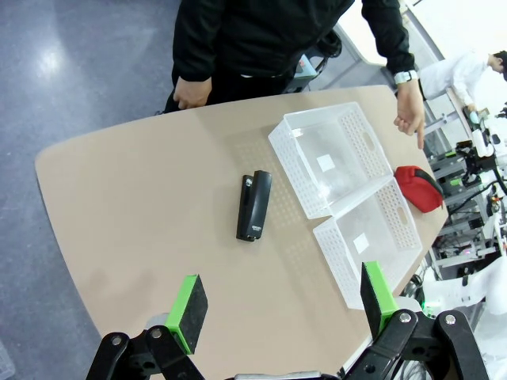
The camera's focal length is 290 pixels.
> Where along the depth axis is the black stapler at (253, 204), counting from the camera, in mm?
461 mm
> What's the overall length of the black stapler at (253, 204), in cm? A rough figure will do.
12 cm
